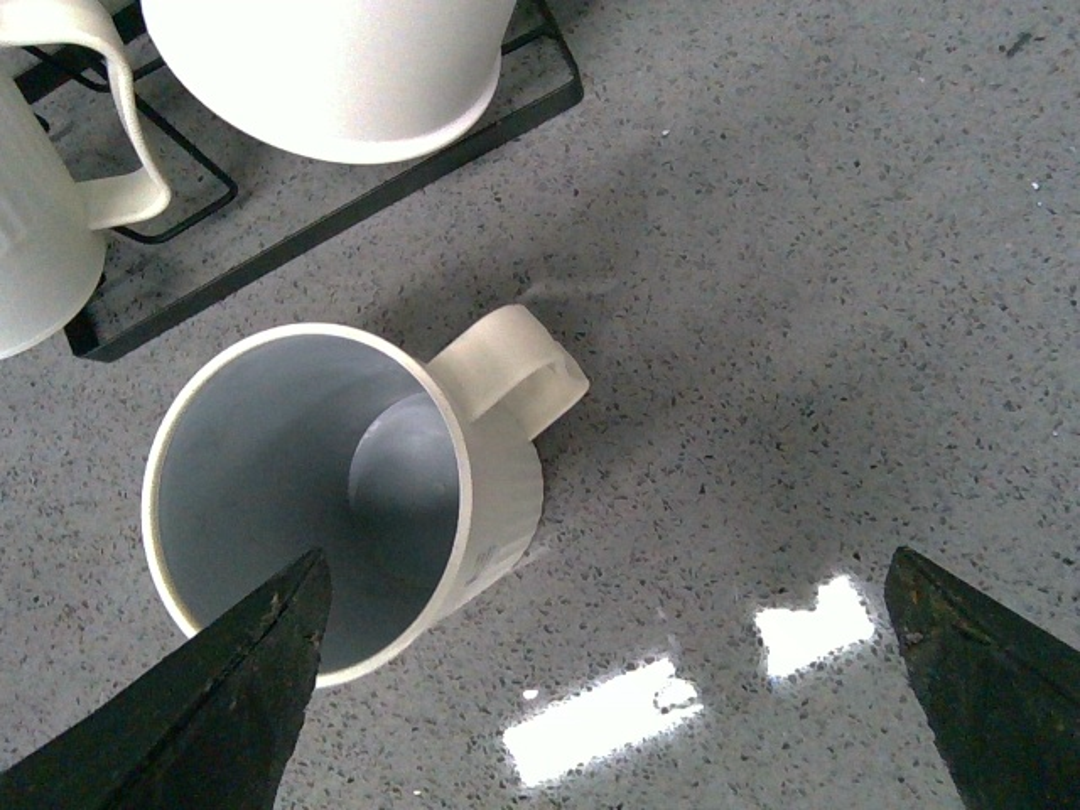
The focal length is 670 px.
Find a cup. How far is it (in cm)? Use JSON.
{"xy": [313, 437], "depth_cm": 21.4}
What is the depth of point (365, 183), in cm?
26.0
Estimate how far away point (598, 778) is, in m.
0.22
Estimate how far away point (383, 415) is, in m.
0.25
